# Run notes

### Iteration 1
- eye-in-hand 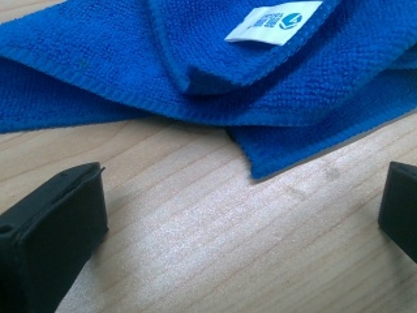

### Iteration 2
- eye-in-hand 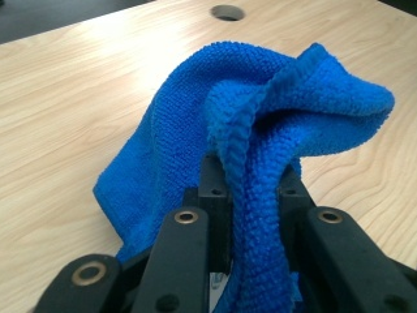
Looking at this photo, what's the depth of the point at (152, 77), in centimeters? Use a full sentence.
The camera depth at the point at (152, 77) is 29.7 cm.
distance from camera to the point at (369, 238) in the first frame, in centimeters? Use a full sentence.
The point at (369, 238) in the first frame is at a depth of 9.3 cm.
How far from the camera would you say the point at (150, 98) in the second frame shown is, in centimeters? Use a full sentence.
The distance from the camera to the point at (150, 98) in the second frame shown comes out to 27.7 cm.
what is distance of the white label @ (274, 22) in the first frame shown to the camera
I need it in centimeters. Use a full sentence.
From the lens, the white label @ (274, 22) in the first frame shown is about 10.3 cm away.
